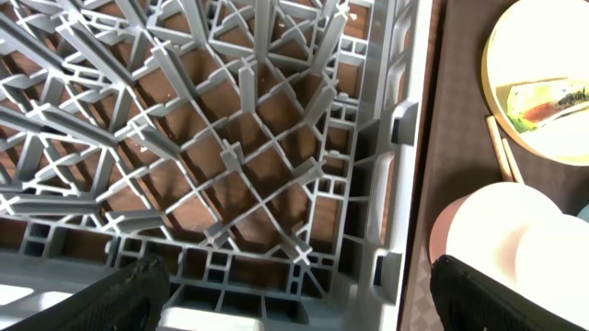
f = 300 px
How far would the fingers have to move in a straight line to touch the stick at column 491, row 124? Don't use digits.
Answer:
thirty centimetres
